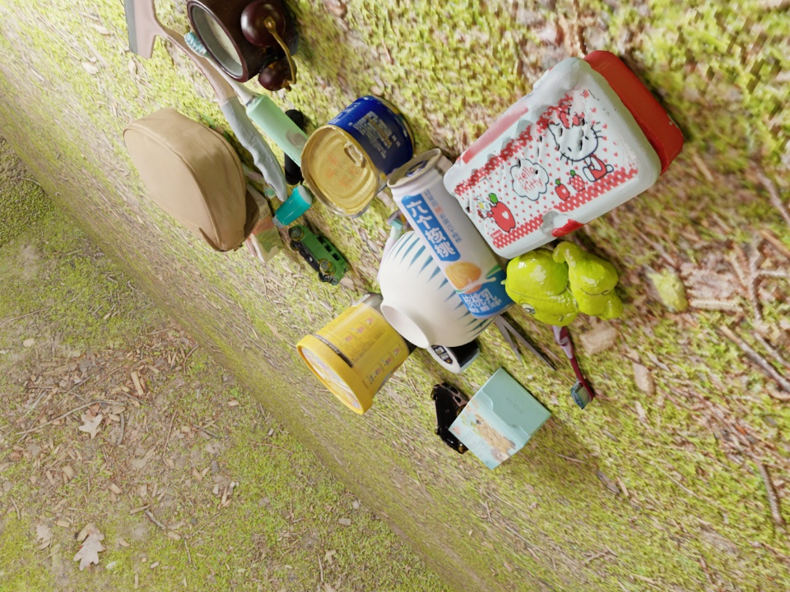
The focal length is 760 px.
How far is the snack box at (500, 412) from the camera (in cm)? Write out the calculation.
Edges: (527, 389), (470, 450)
True size across the line of sight ≈ 9.5 cm
Apparent size = √((527 - 470)² + (450 - 389)²) = 83 px
Depth = focal length × true size / apparent size = 760 × 9.5 / 83 = 87.0 cm
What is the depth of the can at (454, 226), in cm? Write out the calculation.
Edges: (413, 157), (492, 316)
True size across the line of sight ≈ 14.1 cm
Apparent size = √((492 - 413)² + (316 - 157)²) = 178 px
Depth = focal length × true size / apparent size = 760 × 14.1 / 178 = 60.2 cm
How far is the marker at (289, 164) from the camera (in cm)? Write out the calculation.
Edges: (296, 109), (294, 185)
True size across the line of sight ≈ 7.8 cm
Apparent size = √((296 - 294)² + (185 - 109)²) = 76 px
Depth = focal length × true size / apparent size = 760 × 7.8 / 76 = 78.0 cm
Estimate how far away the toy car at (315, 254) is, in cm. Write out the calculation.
Edges: (293, 225), (342, 278)
True size across the line of sight ≈ 8.9 cm
Apparent size = √((342 - 293)² + (278 - 225)²) = 72 px
Depth = focal length × true size / apparent size = 760 × 8.9 / 72 = 93.9 cm
